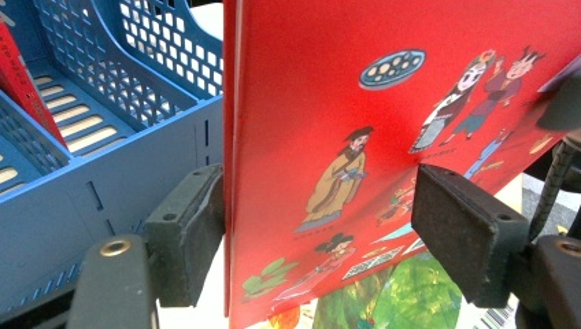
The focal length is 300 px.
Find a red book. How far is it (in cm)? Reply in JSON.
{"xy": [17, 85], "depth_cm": 17.4}
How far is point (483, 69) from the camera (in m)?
0.079
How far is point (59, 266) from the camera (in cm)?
17.2
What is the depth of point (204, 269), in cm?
8.1
